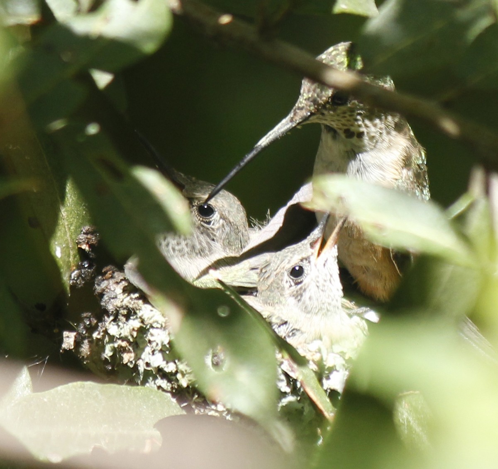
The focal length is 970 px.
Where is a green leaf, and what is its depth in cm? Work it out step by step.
Pixel: (393, 218)
Edge pixels: (314, 182), (472, 256)
Span in the image = √((472 - 314)² + (256 - 182)²) = 174 px
Actual span ≈ 2.0 cm
Distance = focal length · actual span / span in the image = 970 · 2.0 / 174 = 11.1 cm
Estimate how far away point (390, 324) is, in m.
0.11
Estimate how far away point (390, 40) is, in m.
0.13
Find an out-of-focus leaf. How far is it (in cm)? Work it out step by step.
Pixel: (184, 306)
Edge pixels: (72, 126), (274, 423)
Span in the image = √((274 - 72)² + (423 - 126)²) = 359 px
Actual span ≈ 4.6 cm
Distance = focal length · actual span / span in the image = 970 · 4.6 / 359 = 12.4 cm
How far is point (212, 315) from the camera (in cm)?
12.7
